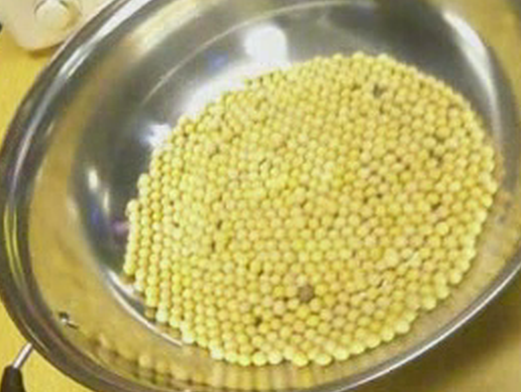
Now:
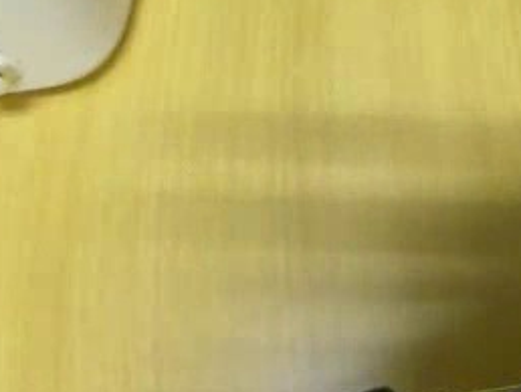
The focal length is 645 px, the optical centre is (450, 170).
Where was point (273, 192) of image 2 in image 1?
hidden
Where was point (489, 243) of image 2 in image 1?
hidden
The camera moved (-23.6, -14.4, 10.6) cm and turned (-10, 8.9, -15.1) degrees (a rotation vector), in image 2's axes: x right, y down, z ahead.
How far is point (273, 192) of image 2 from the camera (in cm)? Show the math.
In image 1: hidden, so can't triangulate
Depth ~ 28.9 cm
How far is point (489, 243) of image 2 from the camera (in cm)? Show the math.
In image 1: hidden, so can't triangulate
Depth ~ 28.7 cm
